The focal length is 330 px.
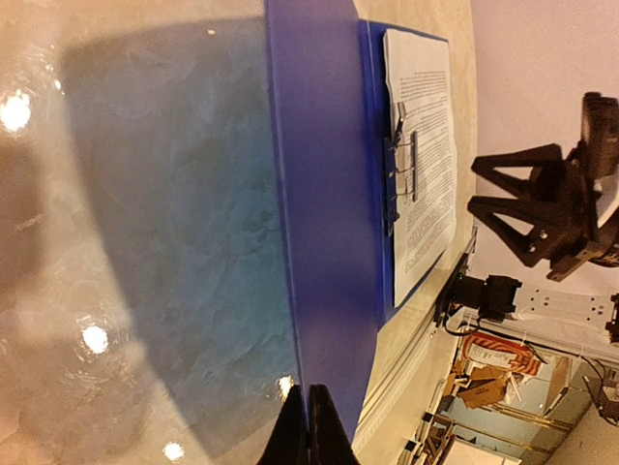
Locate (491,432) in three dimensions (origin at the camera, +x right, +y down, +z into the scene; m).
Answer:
(2.619, 2.897, 3.535)

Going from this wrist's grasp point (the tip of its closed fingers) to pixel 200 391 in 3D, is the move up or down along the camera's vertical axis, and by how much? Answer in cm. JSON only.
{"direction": "down", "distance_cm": 4.4}

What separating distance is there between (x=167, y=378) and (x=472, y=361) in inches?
46.50

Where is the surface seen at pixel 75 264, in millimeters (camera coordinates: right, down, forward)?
(-92, 15, 109)

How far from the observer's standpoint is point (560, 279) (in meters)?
0.22

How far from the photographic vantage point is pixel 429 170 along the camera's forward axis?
1.263 feet

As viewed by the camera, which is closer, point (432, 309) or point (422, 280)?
point (422, 280)

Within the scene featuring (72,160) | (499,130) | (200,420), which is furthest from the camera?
(499,130)

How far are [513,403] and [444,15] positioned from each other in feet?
14.59

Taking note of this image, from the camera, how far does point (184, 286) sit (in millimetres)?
153

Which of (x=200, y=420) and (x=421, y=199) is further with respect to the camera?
(x=421, y=199)

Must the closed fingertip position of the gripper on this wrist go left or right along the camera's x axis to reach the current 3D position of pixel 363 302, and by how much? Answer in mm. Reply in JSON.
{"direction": "right", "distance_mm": 54}

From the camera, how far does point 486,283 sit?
574 mm

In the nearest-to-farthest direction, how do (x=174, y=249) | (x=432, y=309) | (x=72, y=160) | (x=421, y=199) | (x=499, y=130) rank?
(x=72, y=160) → (x=174, y=249) → (x=421, y=199) → (x=432, y=309) → (x=499, y=130)

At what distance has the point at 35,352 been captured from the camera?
0.10 metres

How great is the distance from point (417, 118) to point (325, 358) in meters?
0.26

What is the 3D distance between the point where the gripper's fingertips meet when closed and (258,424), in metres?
0.16

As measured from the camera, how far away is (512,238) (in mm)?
231

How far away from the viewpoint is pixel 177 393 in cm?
15.7

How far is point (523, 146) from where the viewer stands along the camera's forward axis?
0.59 metres

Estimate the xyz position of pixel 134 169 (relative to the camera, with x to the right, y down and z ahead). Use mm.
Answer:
(-72, -24, 123)

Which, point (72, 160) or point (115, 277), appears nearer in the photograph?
point (72, 160)

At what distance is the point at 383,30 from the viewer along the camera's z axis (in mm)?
252

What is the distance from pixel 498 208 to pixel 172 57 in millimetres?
234

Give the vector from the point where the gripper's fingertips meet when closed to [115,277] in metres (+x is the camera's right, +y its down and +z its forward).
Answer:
(-0.082, -0.031, 0.031)

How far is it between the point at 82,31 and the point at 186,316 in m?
0.14

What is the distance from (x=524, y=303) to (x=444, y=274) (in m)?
0.16
